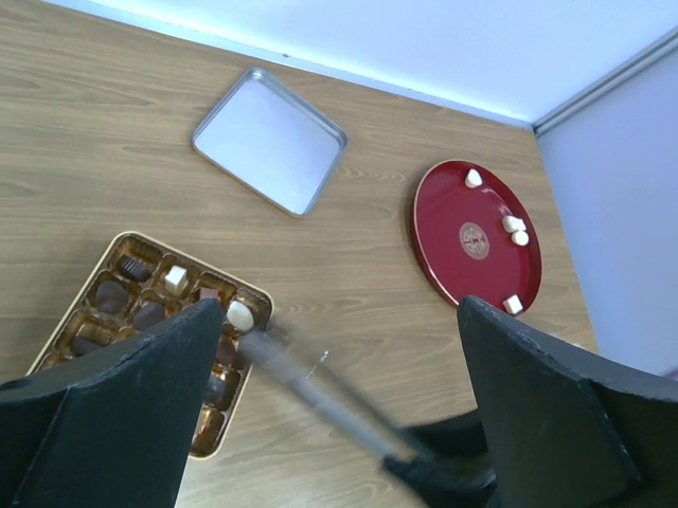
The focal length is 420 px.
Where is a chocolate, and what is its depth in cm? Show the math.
Position in the image: (111, 296)
Edges: (107, 313), (115, 283)
Apparent span = √((115 - 107)² + (313 - 283)²) = 31 px
Physical span ≈ 3.1 cm
Distance = focal length · physical span / apparent span = 420 · 3.1 / 31 = 42.0 cm
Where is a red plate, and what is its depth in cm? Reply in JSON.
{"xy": [467, 254], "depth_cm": 72.6}
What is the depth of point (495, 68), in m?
0.801
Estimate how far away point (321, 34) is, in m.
0.664
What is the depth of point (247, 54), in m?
0.643
